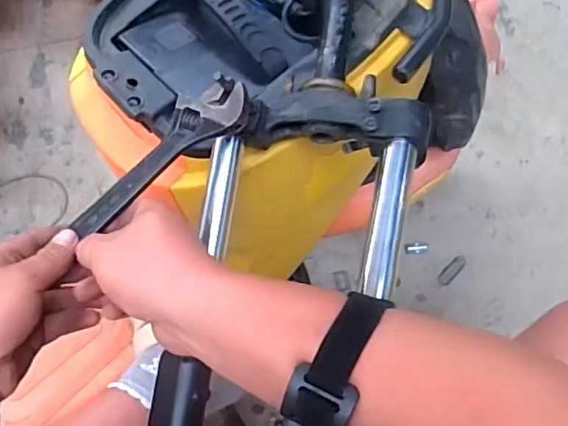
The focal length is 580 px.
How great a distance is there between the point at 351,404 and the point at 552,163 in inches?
42.71

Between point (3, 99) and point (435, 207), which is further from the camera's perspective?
point (3, 99)

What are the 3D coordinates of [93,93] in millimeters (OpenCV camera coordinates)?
(-191, -120, 585)

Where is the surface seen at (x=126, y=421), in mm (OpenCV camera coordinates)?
(-155, 205, 576)

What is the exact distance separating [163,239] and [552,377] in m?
0.22

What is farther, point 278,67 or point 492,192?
point 492,192

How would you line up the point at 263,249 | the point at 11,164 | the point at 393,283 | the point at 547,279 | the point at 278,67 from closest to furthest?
the point at 393,283 → the point at 278,67 → the point at 263,249 → the point at 547,279 → the point at 11,164

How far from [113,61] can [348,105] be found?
24.3 cm

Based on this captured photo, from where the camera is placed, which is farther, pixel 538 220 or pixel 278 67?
pixel 538 220

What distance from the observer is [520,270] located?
1117 mm

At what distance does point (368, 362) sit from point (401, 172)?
0.574ft

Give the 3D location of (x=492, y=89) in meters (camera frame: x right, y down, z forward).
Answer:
(0.474, -0.282, 1.329)

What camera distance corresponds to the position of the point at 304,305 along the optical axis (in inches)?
12.60

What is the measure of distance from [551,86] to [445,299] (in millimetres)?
590

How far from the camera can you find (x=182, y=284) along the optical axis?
0.34m

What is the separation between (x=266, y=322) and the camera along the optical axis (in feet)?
1.04

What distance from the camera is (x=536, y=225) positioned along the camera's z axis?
1155mm

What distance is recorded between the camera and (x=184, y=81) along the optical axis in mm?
567

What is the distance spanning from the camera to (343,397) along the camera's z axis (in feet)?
0.98

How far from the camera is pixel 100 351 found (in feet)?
2.54

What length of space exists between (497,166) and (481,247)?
19.7 cm

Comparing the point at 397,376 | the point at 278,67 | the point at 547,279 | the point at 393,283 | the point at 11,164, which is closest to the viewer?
the point at 397,376

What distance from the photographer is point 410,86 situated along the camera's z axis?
658 mm
